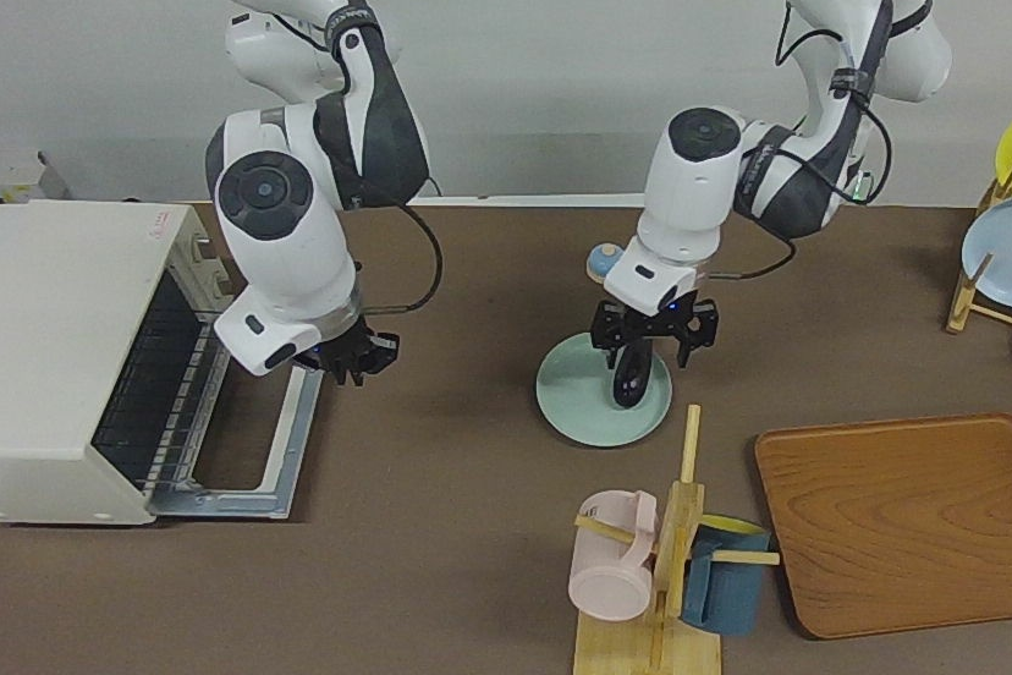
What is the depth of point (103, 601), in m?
0.859
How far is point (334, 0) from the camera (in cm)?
67.7
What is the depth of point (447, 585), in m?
0.877
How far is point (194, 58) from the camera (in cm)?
166.9
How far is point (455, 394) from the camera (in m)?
1.029
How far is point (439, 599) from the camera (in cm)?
86.7
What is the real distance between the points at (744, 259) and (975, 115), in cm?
110.4
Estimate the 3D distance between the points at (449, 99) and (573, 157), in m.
0.351
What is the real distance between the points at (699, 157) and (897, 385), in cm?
53.2
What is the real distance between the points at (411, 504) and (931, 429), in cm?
68.5
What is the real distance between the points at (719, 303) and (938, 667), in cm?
55.1
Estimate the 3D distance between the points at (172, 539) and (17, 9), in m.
1.337
